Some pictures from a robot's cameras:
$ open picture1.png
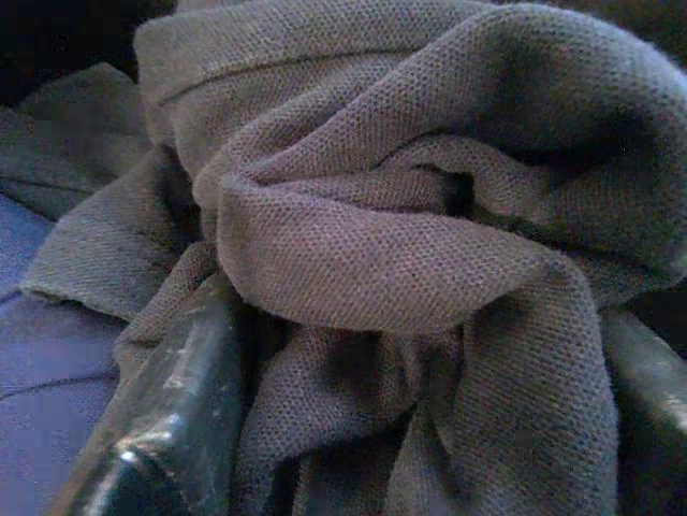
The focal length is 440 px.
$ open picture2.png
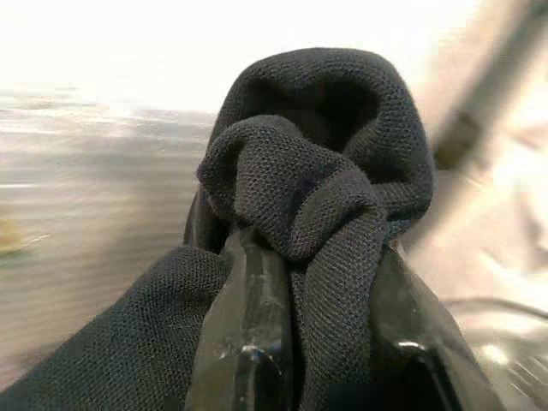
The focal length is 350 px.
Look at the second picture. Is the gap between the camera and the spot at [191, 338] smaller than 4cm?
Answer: no
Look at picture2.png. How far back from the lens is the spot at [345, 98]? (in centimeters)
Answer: It's roughly 8.0cm from the lens.
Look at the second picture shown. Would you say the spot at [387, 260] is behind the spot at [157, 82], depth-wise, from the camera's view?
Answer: no
